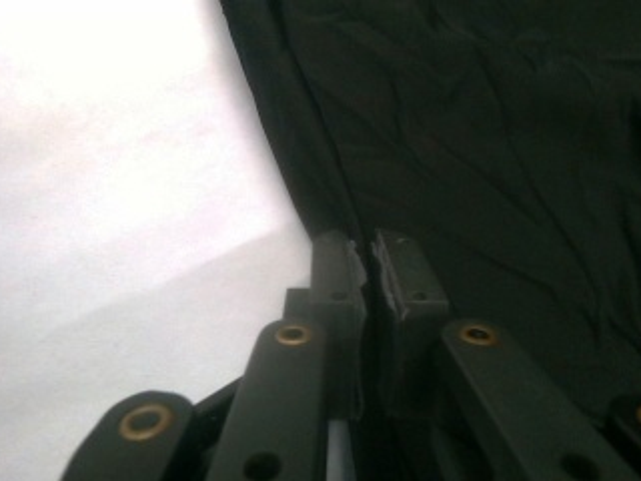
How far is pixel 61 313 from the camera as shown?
0.325 feet

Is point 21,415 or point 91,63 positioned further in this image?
point 91,63

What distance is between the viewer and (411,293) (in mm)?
76

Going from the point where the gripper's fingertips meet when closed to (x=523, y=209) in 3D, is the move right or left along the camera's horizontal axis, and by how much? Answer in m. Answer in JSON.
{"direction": "right", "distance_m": 0.046}

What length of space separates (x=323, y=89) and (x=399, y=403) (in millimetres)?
86

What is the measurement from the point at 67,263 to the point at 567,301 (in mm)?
121

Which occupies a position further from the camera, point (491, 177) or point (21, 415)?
point (491, 177)

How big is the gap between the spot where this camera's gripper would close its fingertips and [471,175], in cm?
4.2

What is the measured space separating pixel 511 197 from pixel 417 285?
2.22 inches

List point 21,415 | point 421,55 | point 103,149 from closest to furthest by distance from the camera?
point 21,415 < point 103,149 < point 421,55

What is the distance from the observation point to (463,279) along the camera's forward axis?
10.3 centimetres

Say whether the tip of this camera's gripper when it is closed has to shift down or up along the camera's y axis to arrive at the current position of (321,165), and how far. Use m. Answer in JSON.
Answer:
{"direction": "up", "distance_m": 0.026}

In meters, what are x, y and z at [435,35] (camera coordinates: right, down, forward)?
(0.038, -0.068, 0.145)

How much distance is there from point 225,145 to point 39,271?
57mm

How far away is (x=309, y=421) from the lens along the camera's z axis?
0.052 meters

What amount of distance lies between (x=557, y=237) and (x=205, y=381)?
96 mm

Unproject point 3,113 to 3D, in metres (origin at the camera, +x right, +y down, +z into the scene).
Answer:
(-0.085, -0.034, 0.115)

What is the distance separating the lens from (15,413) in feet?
0.296

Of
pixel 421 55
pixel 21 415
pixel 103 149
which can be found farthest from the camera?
pixel 421 55

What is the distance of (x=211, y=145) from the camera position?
0.402ft

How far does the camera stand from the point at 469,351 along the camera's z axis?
65 mm

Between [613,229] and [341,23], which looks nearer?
[613,229]

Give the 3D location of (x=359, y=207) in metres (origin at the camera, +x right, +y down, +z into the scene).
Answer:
(0.010, -0.008, 0.107)

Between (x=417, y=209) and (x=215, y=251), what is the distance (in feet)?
0.173

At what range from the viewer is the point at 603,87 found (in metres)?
0.146

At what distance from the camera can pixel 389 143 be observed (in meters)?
0.119

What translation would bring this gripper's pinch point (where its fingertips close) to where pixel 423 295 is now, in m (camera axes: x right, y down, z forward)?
(0.009, 0.002, -0.038)
